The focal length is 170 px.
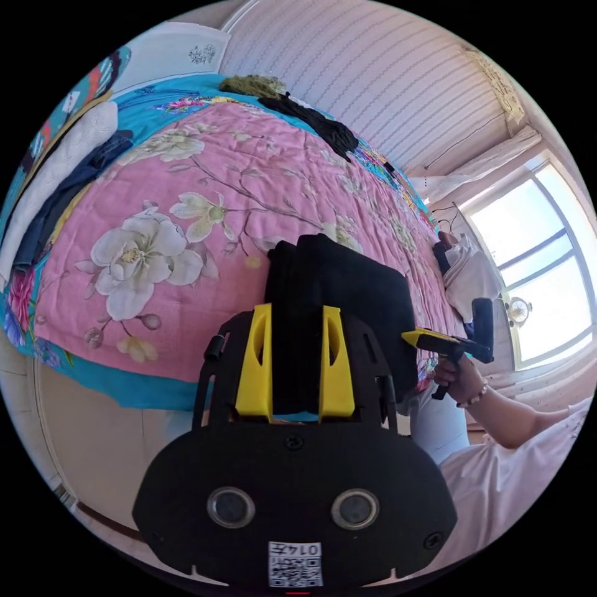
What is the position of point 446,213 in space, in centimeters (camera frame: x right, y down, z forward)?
(213.0, -133.1, 185.0)

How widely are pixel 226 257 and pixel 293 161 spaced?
0.414m

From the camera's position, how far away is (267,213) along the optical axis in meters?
0.294

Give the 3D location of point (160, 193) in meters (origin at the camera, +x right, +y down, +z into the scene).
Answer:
(-0.226, -0.177, 0.190)

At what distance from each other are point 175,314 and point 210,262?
0.274 ft

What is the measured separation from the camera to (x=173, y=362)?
17.3 centimetres

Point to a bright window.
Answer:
(541, 261)

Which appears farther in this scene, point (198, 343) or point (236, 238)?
point (236, 238)

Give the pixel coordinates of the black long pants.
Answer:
[339, 286]

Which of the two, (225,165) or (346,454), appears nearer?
(346,454)

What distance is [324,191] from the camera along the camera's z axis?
43.7 cm

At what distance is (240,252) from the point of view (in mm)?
247

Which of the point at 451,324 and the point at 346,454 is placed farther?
the point at 451,324

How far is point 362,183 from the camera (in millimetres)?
651

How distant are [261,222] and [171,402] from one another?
320 millimetres

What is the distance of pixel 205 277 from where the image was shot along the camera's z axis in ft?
0.689

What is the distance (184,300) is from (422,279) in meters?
0.781

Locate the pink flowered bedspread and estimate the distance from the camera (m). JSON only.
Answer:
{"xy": [186, 205], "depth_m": 0.213}

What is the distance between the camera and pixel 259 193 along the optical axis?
0.299m

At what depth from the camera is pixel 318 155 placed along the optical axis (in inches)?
21.08
